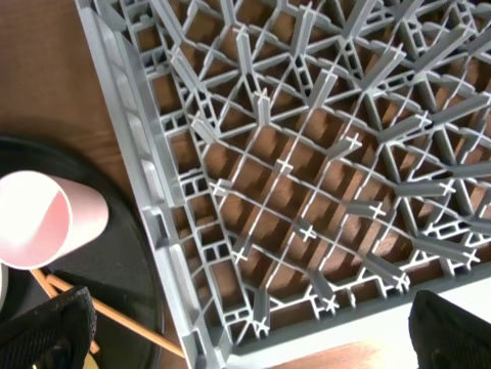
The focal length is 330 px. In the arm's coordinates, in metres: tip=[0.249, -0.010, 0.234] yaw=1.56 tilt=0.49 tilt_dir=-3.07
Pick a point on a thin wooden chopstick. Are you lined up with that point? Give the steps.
Thin wooden chopstick: pixel (105, 311)
Going straight down, the gripper lands at: (261, 232)
Offset right in the image ≈ -0.153 m
Offset up in the image ≈ -0.079 m
Image right, in the arm's axes = (cos(yaw), sin(yaw)) = (cos(1.56), sin(1.56)) = (0.011, 1.000)
Image up, in the arm's axes = (-sin(yaw), cos(yaw)) = (-1.000, 0.011)
Move = offset right · image right + offset up · image up = -0.153 · (0.011, 1.000) + (-0.079) · (-1.000, 0.011) = (0.077, -0.154) m
New position = tip + move = (0.249, -0.010) + (0.077, -0.154) = (0.326, -0.164) m
Distance to move = √(0.077² + (-0.154)²) = 0.172 m
Lined up (within 0.02 m)? 0.172 ≥ 0.02, so no
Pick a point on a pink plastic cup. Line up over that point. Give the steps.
Pink plastic cup: pixel (44, 214)
Going straight down, the gripper lands at: (261, 232)
Offset right in the image ≈ -0.207 m
Offset up in the image ≈ 0.017 m
Image right, in the arm's axes = (cos(yaw), sin(yaw)) = (cos(1.56), sin(1.56)) = (0.011, 1.000)
Image up, in the arm's axes = (-sin(yaw), cos(yaw)) = (-1.000, 0.011)
Move = offset right · image right + offset up · image up = -0.207 · (0.011, 1.000) + 0.017 · (-1.000, 0.011) = (-0.019, -0.207) m
New position = tip + move = (0.249, -0.010) + (-0.019, -0.207) = (0.230, -0.217) m
Distance to move = √((-0.019)² + (-0.207)²) = 0.208 m
Lined up before moving (within 0.02 m)? 0.208 ≥ 0.02, so no
